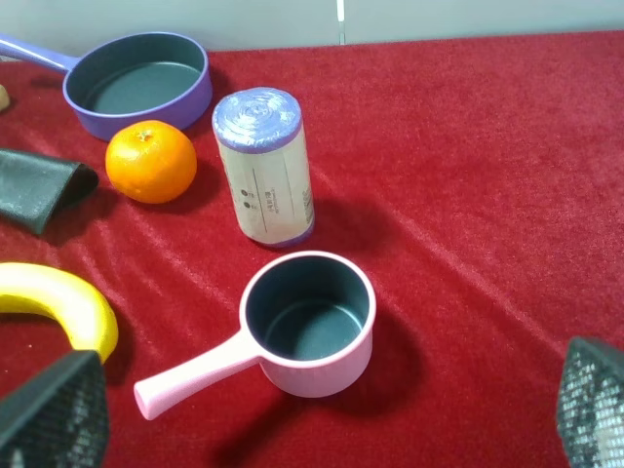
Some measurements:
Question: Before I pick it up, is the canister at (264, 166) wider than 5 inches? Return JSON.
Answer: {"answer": false}

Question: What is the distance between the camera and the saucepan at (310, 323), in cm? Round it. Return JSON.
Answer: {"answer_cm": 42}

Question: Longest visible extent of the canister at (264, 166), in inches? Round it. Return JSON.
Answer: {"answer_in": 5}

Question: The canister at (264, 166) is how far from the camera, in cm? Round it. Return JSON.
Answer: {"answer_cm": 40}

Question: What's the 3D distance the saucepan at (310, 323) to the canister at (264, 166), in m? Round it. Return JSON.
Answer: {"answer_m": 0.12}

